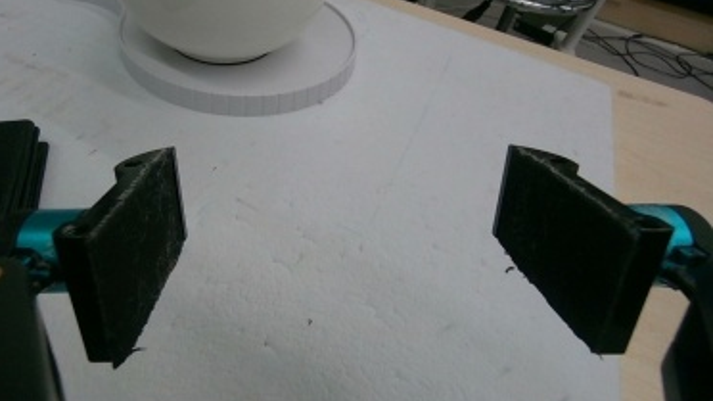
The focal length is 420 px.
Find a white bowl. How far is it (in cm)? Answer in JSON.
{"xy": [227, 12], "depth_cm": 21.5}
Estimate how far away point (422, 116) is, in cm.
27.2
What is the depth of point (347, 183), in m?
0.22
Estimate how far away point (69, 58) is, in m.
0.27
